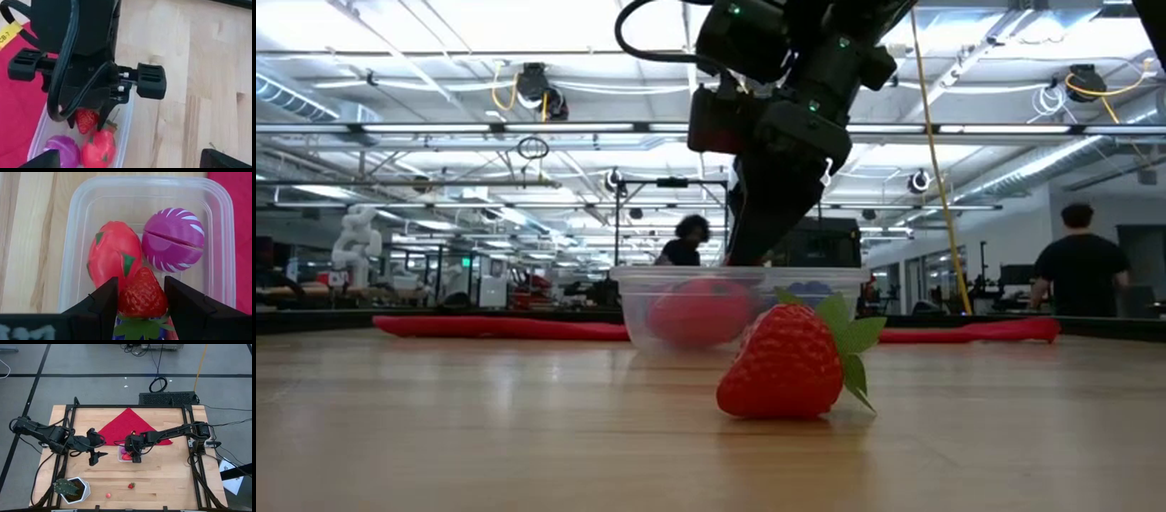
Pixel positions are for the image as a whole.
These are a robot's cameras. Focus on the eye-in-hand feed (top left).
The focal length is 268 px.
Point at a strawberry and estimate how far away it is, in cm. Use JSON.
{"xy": [86, 120], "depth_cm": 35.4}
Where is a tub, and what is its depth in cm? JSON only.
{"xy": [82, 151], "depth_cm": 37.2}
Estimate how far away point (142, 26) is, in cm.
55.3
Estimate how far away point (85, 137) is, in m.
0.412
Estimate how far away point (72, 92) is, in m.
0.251
